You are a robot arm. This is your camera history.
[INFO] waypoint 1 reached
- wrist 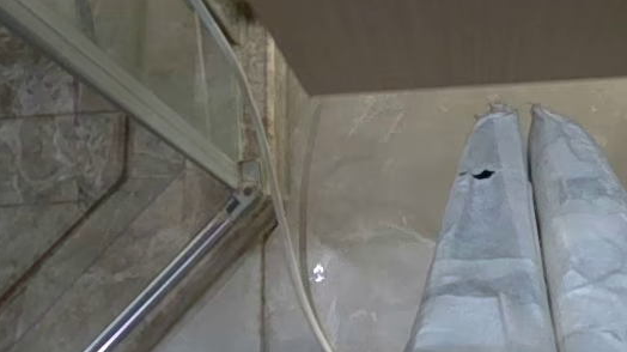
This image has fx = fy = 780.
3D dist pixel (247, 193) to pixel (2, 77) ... 263 mm
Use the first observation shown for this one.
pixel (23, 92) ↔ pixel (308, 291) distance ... 311 mm
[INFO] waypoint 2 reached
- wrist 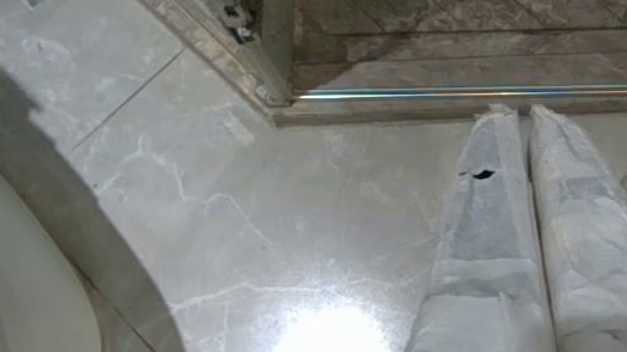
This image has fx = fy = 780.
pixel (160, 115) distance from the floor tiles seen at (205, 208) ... 151 mm
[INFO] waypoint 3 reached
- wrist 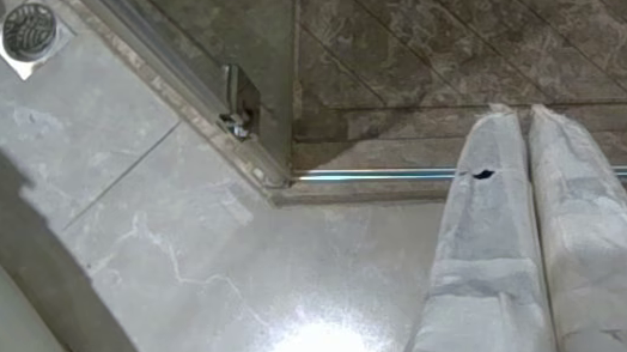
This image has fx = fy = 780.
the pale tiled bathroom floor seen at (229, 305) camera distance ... 1055 mm
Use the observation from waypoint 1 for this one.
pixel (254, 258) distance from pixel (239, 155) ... 90 mm
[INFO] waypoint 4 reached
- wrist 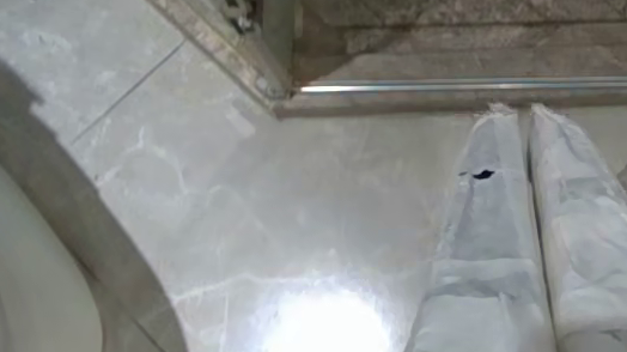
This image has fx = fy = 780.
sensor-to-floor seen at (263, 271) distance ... 1063 mm
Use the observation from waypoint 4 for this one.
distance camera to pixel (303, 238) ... 1062 mm
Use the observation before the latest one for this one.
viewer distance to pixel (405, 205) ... 1043 mm
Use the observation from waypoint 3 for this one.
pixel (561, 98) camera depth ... 977 mm
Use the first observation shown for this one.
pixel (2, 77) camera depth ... 756 mm
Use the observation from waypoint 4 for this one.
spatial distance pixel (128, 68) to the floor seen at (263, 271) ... 354 mm
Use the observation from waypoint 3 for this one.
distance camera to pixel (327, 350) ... 1017 mm
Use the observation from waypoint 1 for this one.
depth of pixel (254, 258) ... 687 mm
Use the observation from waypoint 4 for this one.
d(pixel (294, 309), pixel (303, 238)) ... 93 mm
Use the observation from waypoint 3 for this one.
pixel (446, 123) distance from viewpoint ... 1039 mm
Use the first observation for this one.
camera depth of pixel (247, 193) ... 653 mm
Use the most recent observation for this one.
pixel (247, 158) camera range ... 1105 mm
